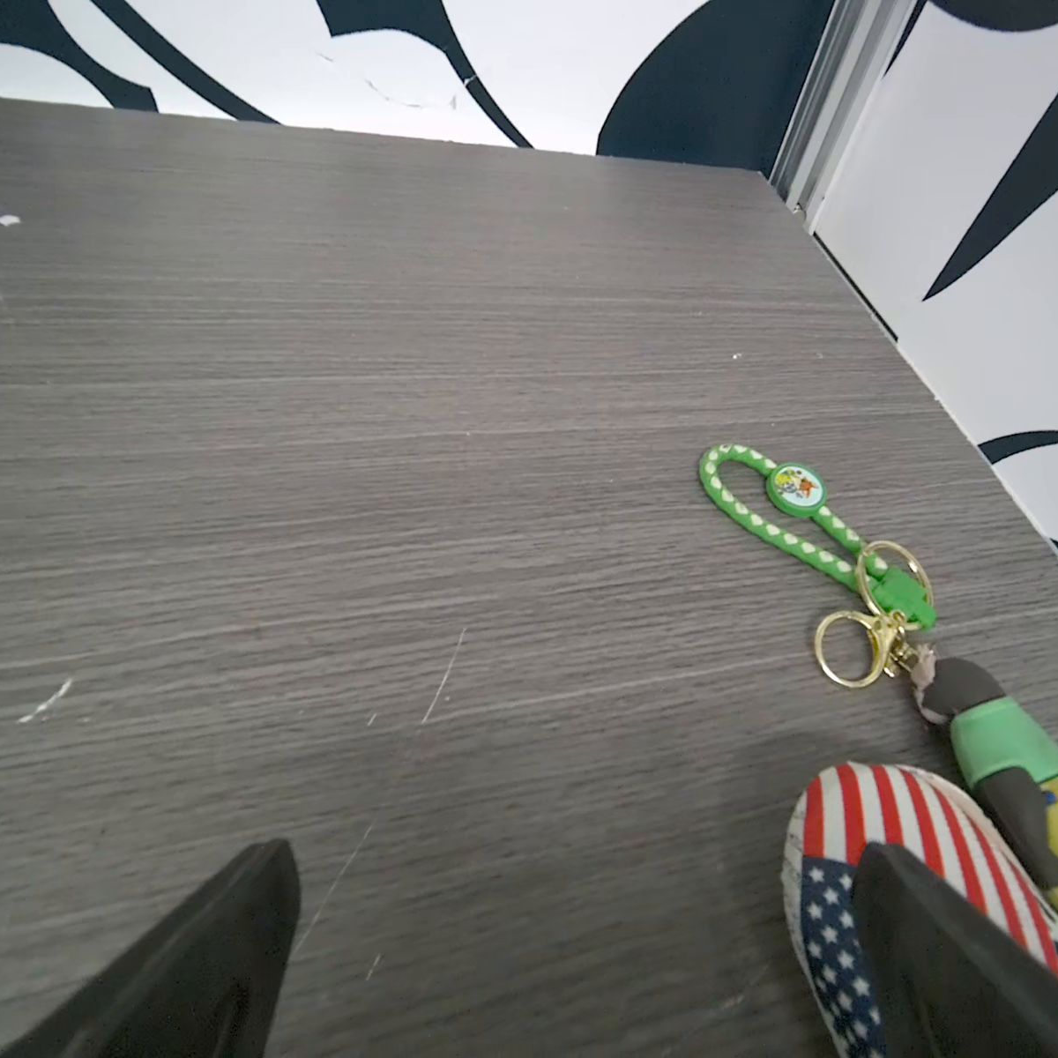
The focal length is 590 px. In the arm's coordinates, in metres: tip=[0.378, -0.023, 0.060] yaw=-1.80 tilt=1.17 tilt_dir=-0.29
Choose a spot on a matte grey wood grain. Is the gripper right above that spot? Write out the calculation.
Matte grey wood grain: pixel (239, 431)
Going straight down, the gripper lands at: (562, 930)
Gap right in the picture ≈ -0.116 m
Gap up in the picture ≈ 0.132 m
Picture right, in the arm's axes = (cos(yaw), sin(yaw)) = (cos(-1.80), sin(-1.80)) = (-0.227, -0.974)
Picture up, in the arm's axes = (-sin(yaw), cos(yaw)) = (0.974, -0.227)
Move = gap right × picture right + gap up × picture up = -0.116 × (-0.227, -0.974) + 0.132 × (0.974, -0.227) = (0.155, 0.083) m
Goal = tip + move = (0.378, -0.023) + (0.155, 0.083) = (0.533, 0.060) m
Length of the move = √(0.155² + 0.083²) = 0.176 m
Lined up (within 0.02 m)? 0.176 ≥ 0.02, so no
